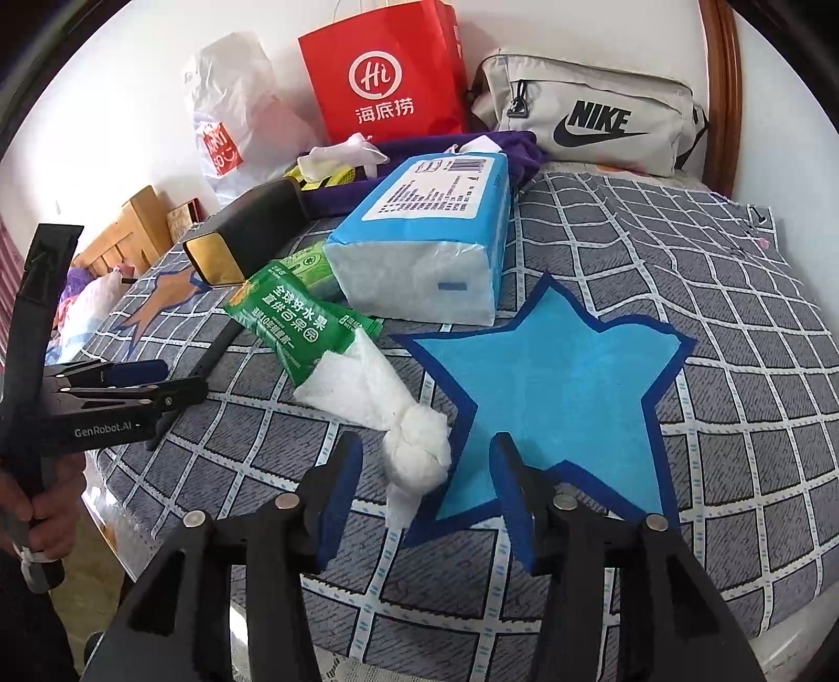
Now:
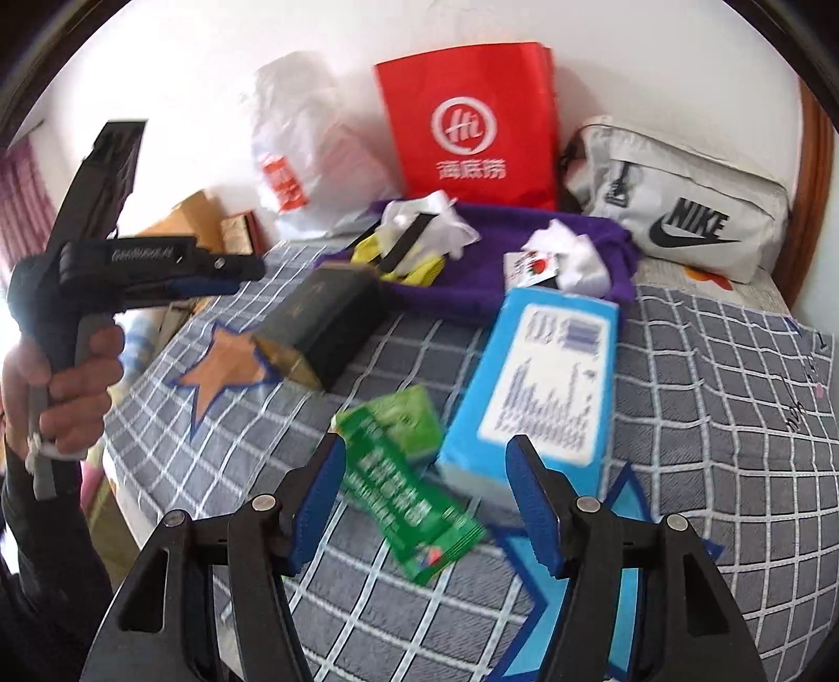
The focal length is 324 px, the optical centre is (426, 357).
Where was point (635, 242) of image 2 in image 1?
[541, 145]
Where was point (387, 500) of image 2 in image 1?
[286, 325]
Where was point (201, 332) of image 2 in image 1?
[146, 285]
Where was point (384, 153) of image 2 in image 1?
[310, 116]
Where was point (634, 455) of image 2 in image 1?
[552, 268]
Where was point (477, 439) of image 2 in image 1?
[361, 221]
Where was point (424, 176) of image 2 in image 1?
[344, 124]
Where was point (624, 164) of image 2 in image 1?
[522, 83]
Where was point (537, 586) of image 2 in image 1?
[457, 384]
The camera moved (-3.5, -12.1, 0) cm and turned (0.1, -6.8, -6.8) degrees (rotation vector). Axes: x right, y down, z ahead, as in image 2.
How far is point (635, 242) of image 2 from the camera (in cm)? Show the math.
Same point in image 1: (541, 145)
Lens distortion: too large to triangulate
Depth by eye ≈ 34.1 cm
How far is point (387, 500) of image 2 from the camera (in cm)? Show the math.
Same point in image 1: (286, 325)
Lens distortion: too large to triangulate
Depth by eye ≈ 19.3 cm
